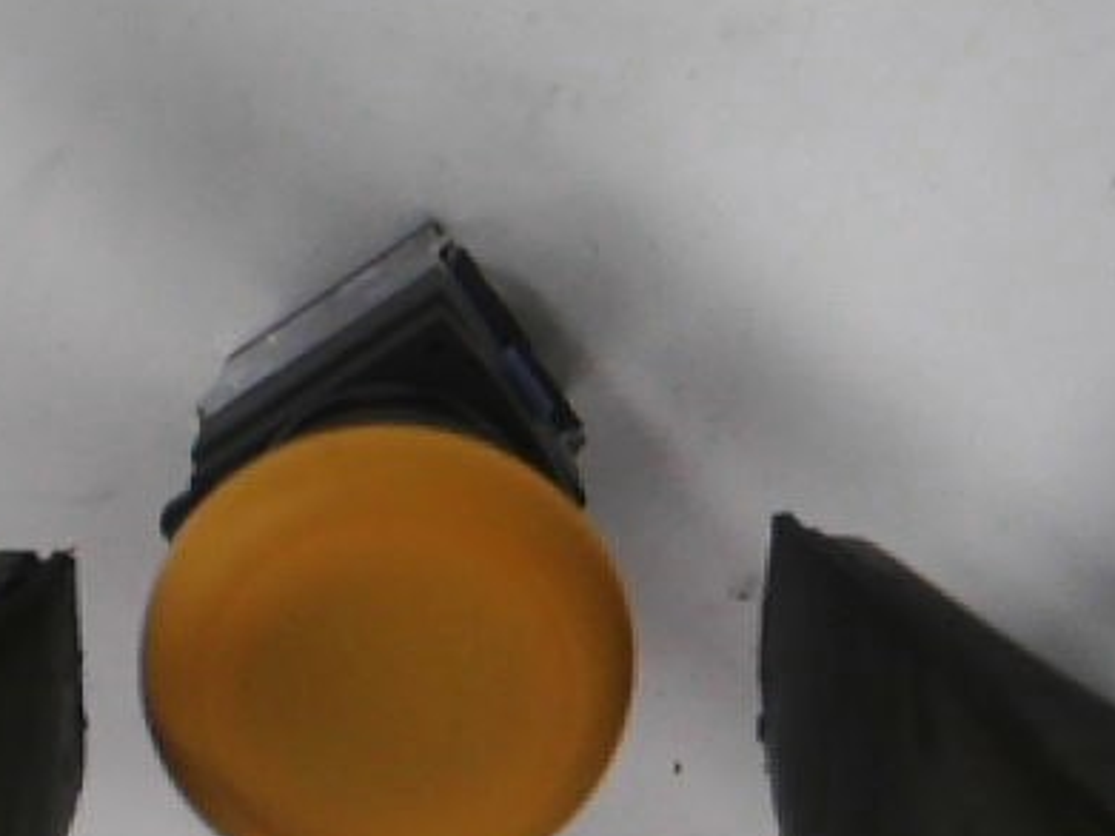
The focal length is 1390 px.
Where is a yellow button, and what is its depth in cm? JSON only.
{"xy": [389, 634], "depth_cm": 10.5}
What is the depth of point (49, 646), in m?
0.110
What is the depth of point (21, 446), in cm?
18.4
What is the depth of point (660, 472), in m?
0.186
